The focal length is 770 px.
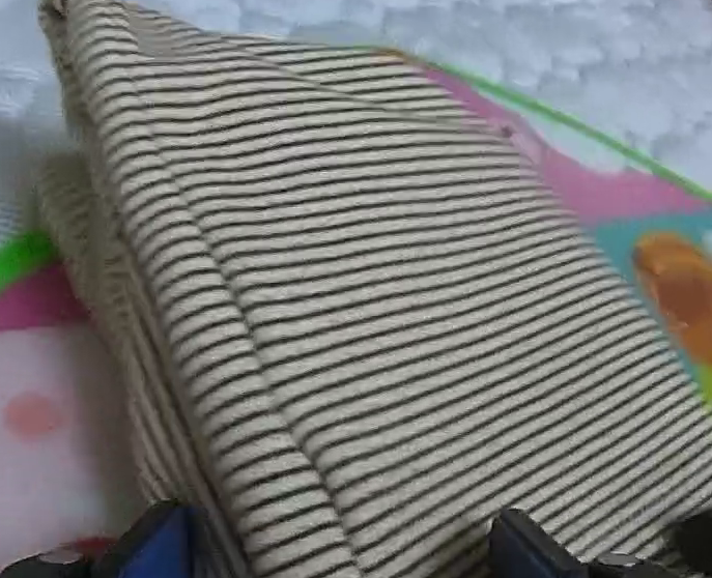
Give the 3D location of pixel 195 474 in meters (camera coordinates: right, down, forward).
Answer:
(-0.030, 0.034, 0.139)

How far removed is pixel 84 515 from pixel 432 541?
0.083m

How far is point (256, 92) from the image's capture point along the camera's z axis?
0.182 meters

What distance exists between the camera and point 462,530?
0.139 metres

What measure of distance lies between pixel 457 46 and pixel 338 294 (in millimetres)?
289

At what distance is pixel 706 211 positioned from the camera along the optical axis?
420 millimetres

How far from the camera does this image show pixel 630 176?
393mm

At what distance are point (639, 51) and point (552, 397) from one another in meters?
0.472

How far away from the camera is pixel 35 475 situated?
0.546ft

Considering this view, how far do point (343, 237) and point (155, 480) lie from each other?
0.065 m

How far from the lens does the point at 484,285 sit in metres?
0.180

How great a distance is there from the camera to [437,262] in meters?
0.177

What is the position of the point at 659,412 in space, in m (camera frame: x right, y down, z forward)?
(0.077, 0.030, 0.184)

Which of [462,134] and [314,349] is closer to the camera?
[314,349]

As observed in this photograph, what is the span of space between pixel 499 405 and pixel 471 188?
0.210 ft

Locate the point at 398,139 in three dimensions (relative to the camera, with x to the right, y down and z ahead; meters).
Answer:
(0.011, -0.039, 0.198)

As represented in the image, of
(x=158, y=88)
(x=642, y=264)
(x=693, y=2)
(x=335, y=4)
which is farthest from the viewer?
(x=693, y=2)

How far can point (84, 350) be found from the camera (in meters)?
0.193

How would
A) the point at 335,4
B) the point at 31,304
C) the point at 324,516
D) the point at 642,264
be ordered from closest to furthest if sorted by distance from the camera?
the point at 324,516 < the point at 31,304 < the point at 642,264 < the point at 335,4

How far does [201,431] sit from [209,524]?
0.056 feet

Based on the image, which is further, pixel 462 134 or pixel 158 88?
pixel 462 134

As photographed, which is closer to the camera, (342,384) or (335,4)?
(342,384)

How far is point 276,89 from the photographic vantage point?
7.35 inches
